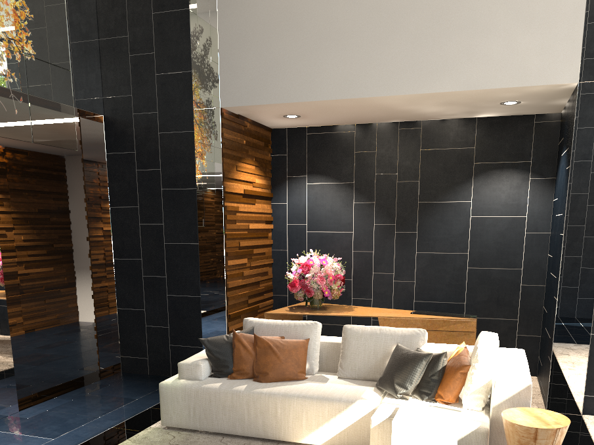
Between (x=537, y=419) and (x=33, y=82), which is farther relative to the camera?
(x=33, y=82)

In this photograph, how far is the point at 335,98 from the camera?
5.58m

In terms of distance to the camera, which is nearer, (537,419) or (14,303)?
(537,419)

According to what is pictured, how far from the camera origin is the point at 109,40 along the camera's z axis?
6379 mm

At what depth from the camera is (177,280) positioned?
6145 millimetres

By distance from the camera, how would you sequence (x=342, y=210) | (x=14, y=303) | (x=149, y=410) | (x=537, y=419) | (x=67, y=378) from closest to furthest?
(x=537, y=419)
(x=149, y=410)
(x=67, y=378)
(x=342, y=210)
(x=14, y=303)

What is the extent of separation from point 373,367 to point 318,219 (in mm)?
2838

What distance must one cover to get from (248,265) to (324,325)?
4.17ft

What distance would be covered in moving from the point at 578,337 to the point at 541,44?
2.45 metres

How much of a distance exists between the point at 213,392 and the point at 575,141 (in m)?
3.61

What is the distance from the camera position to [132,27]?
6.29 m

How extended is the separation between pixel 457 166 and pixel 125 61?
11.9 ft

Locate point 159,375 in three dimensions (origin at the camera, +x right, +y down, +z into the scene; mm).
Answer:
(-1557, 1711, 6217)

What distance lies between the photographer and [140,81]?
247 inches

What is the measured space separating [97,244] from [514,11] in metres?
4.66

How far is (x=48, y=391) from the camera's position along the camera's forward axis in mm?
5602

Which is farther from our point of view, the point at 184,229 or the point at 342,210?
the point at 342,210

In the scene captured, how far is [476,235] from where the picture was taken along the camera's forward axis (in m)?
6.37

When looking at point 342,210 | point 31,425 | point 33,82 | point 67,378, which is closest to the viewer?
point 33,82

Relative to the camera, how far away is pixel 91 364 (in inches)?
267

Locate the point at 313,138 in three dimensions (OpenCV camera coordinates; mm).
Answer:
(195, -947, 7008)

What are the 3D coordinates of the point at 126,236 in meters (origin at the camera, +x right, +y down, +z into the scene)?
(-1.87, 0.16, 6.35)

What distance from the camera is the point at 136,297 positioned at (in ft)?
20.7
